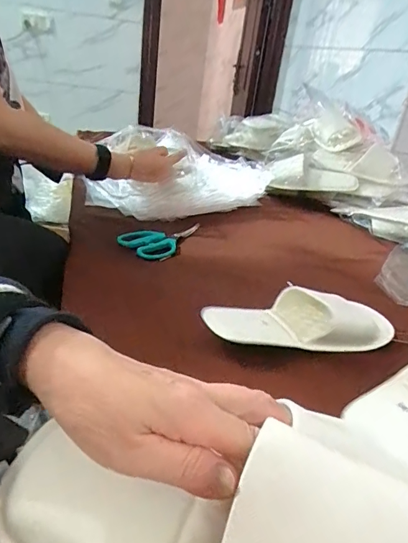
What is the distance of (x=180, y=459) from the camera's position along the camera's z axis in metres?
0.205

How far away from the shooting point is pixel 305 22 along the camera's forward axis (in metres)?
2.498

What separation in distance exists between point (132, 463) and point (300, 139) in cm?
106.2

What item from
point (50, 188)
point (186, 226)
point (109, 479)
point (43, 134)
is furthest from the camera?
point (50, 188)

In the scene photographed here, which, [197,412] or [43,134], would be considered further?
[43,134]

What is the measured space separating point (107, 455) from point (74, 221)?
600 mm

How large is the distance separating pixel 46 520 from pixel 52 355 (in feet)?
0.287

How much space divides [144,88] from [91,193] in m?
1.907

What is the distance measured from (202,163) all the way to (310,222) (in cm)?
30.6

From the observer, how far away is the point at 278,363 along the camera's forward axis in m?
0.448

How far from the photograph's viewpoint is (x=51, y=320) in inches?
9.68

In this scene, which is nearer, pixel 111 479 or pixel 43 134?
pixel 111 479

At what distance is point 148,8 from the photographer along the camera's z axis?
2.197 m

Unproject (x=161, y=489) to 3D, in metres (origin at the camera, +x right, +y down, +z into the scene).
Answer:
(-0.024, 0.125, 0.239)

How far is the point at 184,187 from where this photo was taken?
2.753 ft

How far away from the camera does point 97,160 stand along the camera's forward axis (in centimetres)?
72.2

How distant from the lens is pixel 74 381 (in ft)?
0.710

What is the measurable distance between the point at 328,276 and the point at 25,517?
54.2 cm

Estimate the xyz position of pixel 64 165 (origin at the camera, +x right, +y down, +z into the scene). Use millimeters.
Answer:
(-242, -184, 725)

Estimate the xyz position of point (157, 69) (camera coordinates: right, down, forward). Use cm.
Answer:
(-26.6, -116.2, 239.9)

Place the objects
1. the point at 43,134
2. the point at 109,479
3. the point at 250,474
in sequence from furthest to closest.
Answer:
the point at 43,134 > the point at 109,479 > the point at 250,474

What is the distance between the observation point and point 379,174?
0.990 m

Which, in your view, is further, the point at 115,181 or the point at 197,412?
the point at 115,181
